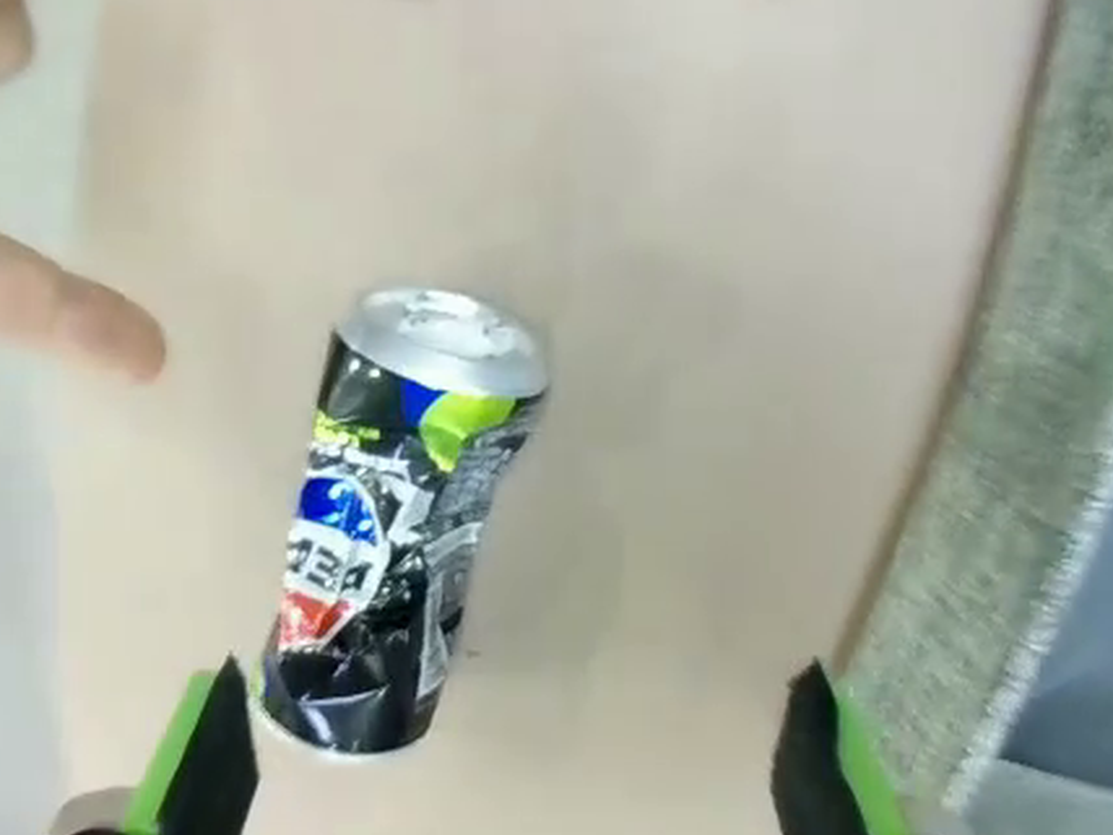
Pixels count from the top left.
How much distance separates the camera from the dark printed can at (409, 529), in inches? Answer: 8.5
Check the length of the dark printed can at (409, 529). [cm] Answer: 12.0
